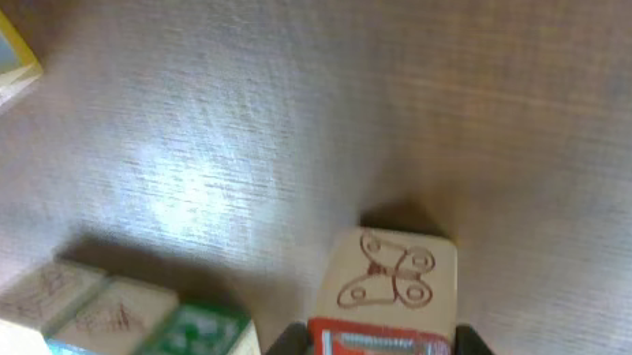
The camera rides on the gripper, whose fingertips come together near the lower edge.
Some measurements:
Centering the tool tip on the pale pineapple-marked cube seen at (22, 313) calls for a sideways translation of 5 inches left.
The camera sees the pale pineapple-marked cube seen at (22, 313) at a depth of 6 inches.
